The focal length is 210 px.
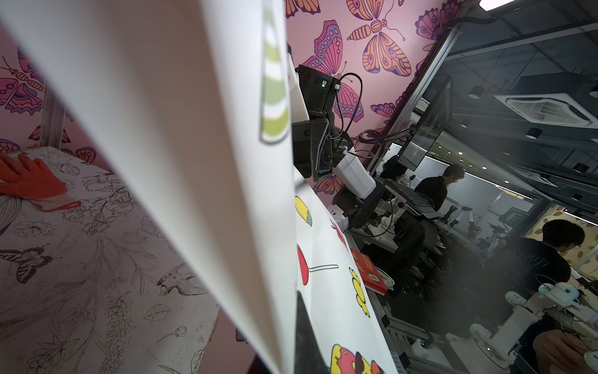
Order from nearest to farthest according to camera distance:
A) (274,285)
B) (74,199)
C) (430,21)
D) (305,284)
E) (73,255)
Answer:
1. (274,285)
2. (305,284)
3. (73,255)
4. (74,199)
5. (430,21)

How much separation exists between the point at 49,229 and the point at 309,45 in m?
0.768

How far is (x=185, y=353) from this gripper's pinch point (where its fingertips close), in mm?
422

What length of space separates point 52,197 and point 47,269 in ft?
0.698

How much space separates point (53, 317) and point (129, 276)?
118mm

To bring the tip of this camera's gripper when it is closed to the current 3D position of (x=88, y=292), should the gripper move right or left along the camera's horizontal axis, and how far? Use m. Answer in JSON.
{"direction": "left", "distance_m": 0.376}

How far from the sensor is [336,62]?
0.642 meters

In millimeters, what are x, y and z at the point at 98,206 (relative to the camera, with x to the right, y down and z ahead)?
(-507, 59, 559)

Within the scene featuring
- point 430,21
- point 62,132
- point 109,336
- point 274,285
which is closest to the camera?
point 274,285

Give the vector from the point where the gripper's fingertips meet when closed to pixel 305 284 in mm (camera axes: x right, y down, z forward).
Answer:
(9, 3, 22)

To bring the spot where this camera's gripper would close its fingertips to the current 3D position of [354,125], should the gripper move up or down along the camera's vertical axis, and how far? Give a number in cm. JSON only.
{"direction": "up", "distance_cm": 23.1}

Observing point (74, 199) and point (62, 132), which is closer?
point (74, 199)

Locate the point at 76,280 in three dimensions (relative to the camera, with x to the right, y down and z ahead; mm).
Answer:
(-404, 173, 398)

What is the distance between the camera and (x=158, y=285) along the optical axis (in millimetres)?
464

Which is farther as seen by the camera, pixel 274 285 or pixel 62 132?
pixel 62 132

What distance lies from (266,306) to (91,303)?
505 mm

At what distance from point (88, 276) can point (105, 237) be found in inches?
4.13

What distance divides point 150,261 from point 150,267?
0.056 feet

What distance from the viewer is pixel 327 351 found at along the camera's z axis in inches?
3.71

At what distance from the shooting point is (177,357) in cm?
37.4

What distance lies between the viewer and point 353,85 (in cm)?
66.5

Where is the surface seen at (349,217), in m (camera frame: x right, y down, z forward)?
(0.163, 0.088, 0.569)

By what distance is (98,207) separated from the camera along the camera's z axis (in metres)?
0.556

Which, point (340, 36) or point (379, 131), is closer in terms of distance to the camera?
point (340, 36)

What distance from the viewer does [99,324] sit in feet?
1.185

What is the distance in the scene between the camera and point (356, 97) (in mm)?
676

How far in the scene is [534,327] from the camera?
0.627 meters
